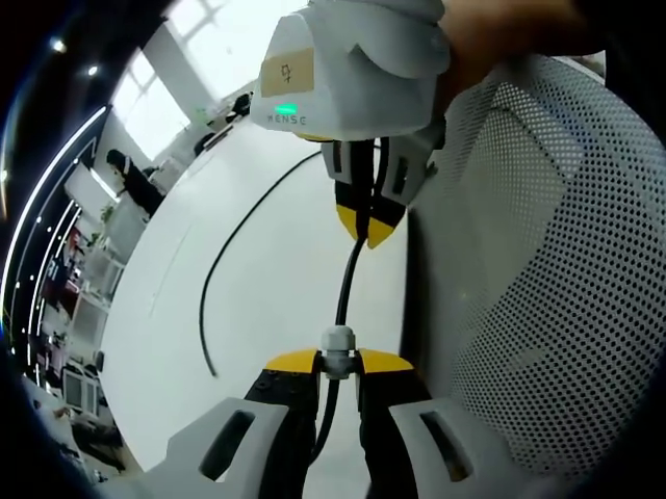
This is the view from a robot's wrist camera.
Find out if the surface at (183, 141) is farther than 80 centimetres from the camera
yes
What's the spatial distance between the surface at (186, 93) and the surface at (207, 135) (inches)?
Looks like 65.8 inches.
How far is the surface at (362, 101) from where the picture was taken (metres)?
Roughly 0.048 metres from the viewpoint.
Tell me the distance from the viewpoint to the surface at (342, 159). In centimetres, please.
That's 13.7 centimetres.
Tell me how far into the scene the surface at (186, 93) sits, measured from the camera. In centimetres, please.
Roughly 175.1 centimetres from the viewpoint.
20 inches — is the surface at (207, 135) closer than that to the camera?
no
